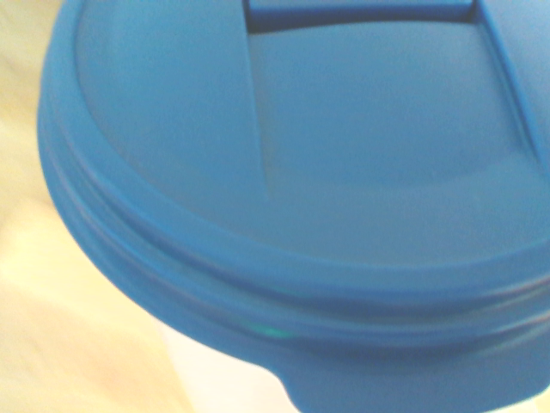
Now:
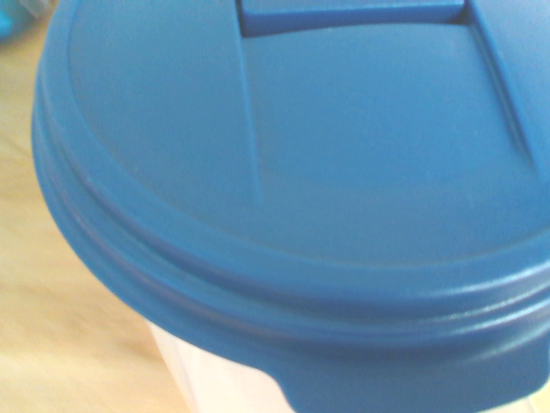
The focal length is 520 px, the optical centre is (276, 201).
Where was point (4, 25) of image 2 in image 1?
out of view
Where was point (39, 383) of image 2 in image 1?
[9, 128]
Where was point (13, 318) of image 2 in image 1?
[3, 71]
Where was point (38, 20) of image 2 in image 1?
out of view
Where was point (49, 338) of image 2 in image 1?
[27, 96]
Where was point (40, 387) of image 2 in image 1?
[8, 131]
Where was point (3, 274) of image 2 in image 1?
[6, 33]
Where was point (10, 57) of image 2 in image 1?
out of view
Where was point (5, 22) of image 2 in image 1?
out of view
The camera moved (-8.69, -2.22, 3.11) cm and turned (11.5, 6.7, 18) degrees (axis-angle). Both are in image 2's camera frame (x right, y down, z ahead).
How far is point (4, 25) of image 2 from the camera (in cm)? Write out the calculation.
In image 1: out of view, so can't triangulate
Depth ≈ 43.9 cm
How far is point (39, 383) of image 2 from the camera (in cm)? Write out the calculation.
In image 1: (9, 128)
Lens distortion: small
Without the rotation = (9, 128) rotated by (-11.5, -6.7, -18) degrees = (-69, 333)
Disparity in x = -69 − 39 = -108 px
Pixels from centre = -69 − 276 = -345 px
Depth = (focal length × move right − pixels from centre × move ahead) ÷ disparity = (520 × (-8.69) − (-345) × 3.11) ÷ (-108) = (-4518.8 − (-1072.95)) ÷ (-108) = -3445.85 ÷ (-108) = 31.9 cm
